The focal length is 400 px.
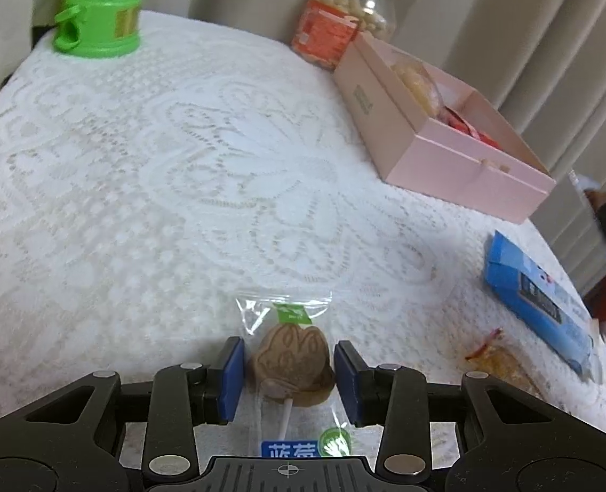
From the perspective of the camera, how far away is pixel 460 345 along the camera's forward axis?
0.230 meters

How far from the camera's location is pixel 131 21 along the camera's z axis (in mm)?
284

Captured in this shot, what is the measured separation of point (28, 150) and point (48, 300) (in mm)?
107

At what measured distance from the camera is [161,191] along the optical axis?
213 mm

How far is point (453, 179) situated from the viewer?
331mm

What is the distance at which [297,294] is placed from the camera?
0.205 m

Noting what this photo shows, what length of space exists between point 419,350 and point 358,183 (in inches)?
5.57

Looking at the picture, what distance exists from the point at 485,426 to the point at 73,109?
28.0cm

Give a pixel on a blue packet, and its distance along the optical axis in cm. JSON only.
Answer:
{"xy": [539, 300], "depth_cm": 27.2}

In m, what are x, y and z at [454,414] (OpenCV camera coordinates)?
(0.038, 0.042, 0.090)

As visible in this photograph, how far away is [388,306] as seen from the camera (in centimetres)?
22.7

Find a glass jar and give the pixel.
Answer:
(347, 15)

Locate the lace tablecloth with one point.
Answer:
(157,199)

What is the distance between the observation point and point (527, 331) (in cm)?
27.1

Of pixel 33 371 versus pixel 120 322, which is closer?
pixel 33 371

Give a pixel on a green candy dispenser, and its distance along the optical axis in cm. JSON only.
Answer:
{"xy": [98, 2], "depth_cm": 25.1}

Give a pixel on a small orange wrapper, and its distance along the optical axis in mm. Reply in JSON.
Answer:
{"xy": [496, 359], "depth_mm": 232}

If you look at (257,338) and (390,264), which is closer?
(257,338)

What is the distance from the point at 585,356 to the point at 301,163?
0.916 ft

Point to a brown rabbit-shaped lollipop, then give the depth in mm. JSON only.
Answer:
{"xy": [292, 364], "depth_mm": 140}

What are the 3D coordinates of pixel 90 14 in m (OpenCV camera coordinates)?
(-0.172, -0.190, 0.254)

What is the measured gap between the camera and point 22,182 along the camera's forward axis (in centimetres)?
17.4

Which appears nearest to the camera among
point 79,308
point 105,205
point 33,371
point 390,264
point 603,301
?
point 33,371
